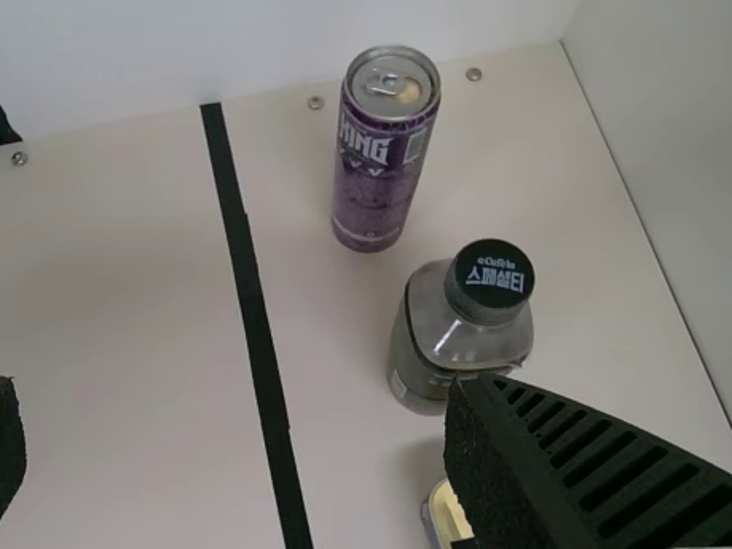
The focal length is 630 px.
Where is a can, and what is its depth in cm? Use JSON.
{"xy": [389, 107], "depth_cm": 35.0}
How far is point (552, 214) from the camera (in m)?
0.493
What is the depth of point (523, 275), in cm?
29.6
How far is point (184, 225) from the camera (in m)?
0.502
